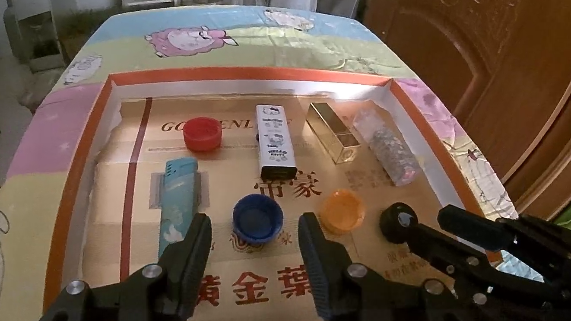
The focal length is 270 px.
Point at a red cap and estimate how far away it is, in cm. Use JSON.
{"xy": [201, 135], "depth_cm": 19.5}
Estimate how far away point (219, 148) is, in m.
0.20
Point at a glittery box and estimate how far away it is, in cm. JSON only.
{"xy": [387, 147], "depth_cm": 20.3}
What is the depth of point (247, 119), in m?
0.23
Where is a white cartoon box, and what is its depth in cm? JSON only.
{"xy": [275, 141], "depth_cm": 19.6}
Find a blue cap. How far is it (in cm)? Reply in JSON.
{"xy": [258, 223], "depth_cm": 15.4}
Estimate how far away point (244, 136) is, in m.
0.22
